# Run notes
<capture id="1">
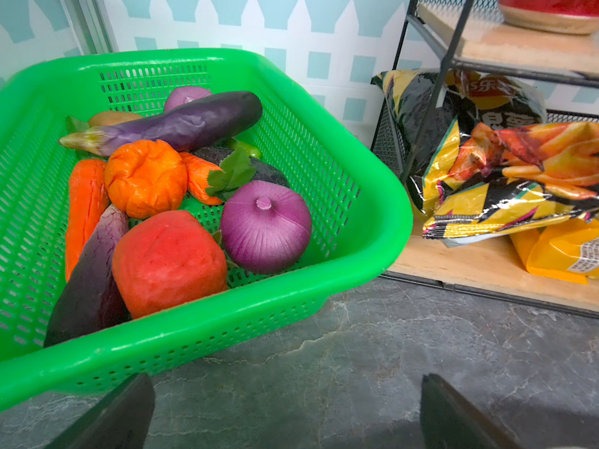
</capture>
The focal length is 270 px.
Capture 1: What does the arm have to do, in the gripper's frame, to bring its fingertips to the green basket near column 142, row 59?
6.3 in to the left, 4.6 in up and 12.0 in forward, relative to the hand.
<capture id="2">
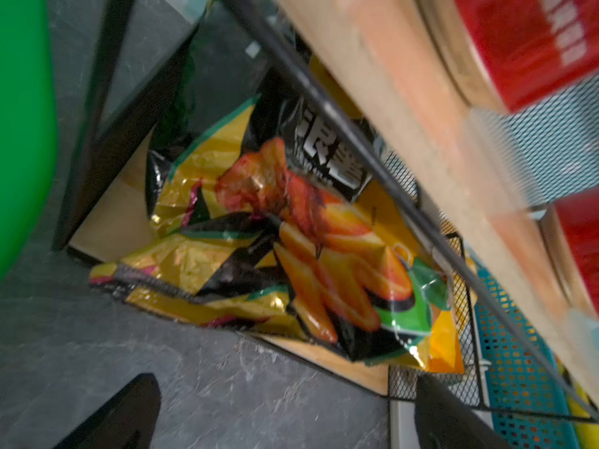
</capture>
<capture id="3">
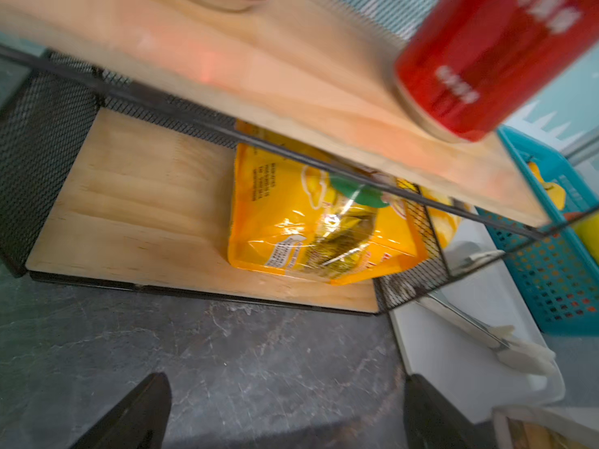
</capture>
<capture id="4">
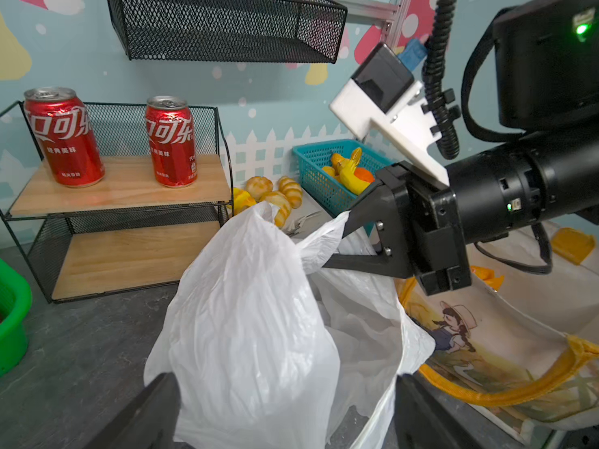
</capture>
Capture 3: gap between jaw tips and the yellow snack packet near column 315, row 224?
I'd put it at 5.4 in.
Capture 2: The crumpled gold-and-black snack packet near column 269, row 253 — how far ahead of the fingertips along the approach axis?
It's 1.0 in.
